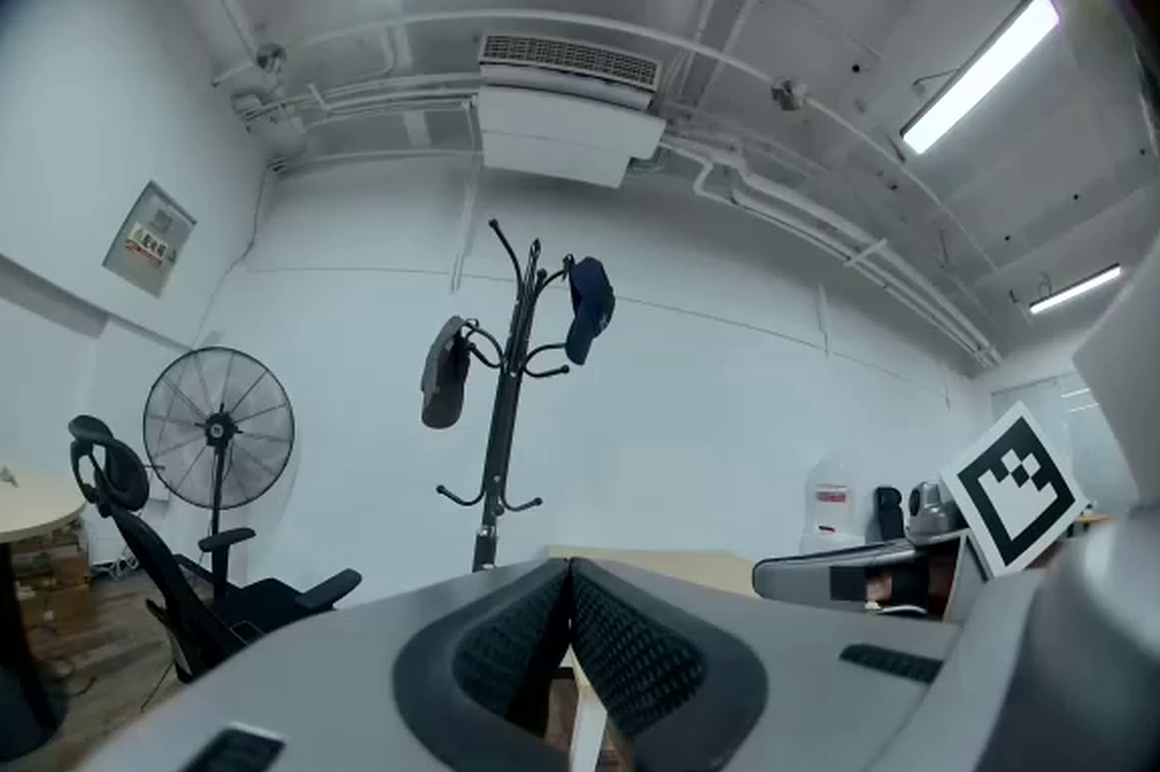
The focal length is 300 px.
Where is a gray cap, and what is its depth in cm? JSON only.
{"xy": [444, 373], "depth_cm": 83.2}
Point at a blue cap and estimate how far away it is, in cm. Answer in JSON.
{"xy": [590, 305], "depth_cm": 72.0}
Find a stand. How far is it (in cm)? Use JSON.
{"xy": [509, 416], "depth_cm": 73.6}
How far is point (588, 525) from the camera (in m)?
1.554
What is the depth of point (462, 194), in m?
1.807
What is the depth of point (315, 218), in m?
1.649
